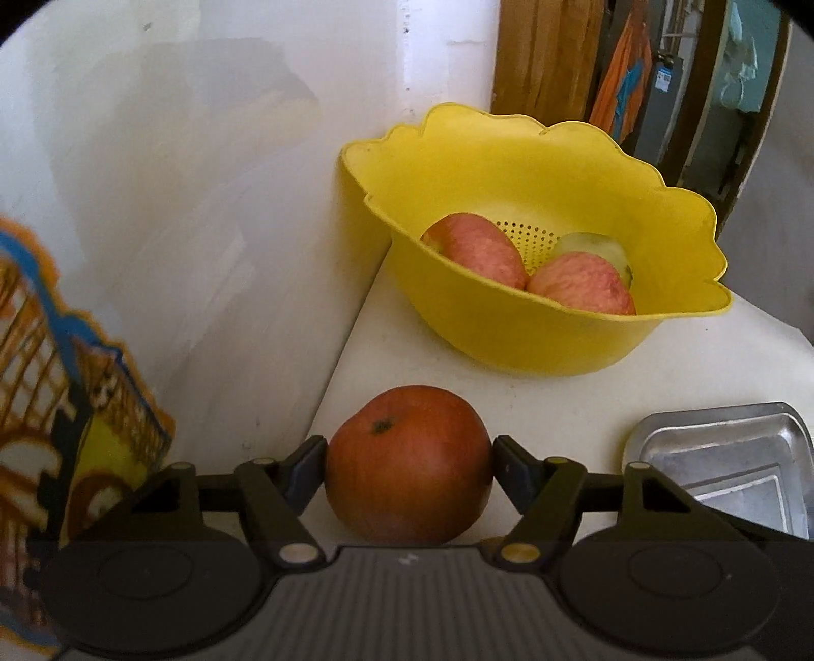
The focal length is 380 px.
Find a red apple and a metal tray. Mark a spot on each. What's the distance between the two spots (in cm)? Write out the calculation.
Red apple: pixel (407, 460), depth ≈ 11.6 cm
Metal tray: pixel (722, 457), depth ≈ 17.8 cm
Offset across the image ≈ 21.0 cm
Depth offset = 17.8 - 11.6 = 6.2 cm
Straight-line distance = √(offset across the image² + depth offset²) = √(21.0² + 6.2²) = 21.9 cm
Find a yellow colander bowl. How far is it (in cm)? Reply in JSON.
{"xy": [539, 330], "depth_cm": 15.6}
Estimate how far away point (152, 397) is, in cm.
8.2
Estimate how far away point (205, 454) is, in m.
0.107
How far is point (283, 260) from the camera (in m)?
0.143
